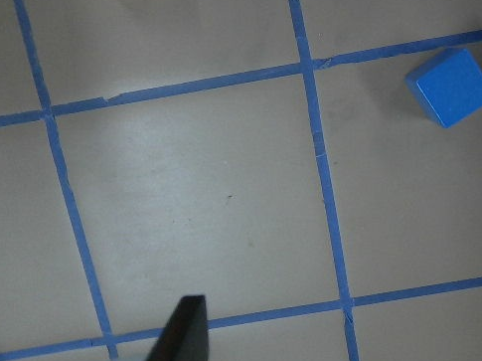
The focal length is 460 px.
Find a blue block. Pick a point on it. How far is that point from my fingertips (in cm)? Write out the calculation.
Where the fingertips would meet: at (344, 302), depth ~ 16.0 cm
Blue block: at (450, 87), depth ~ 37.5 cm
Ahead = object depth - fingertip depth = 37.5 - 16.0 = 21.5 cm
Right of the fingertips ~ 10.2 cm
Down from the fingertips ~ -9.8 cm
Straight-line distance = sqrt(ahead**2 + right**2 + down**2) = sqrt(21.5**2 + 10.2**2 + (-9.8)**2) = 25.7 cm
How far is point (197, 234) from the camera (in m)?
0.451
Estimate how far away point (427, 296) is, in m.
0.464
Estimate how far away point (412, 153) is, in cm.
43.7
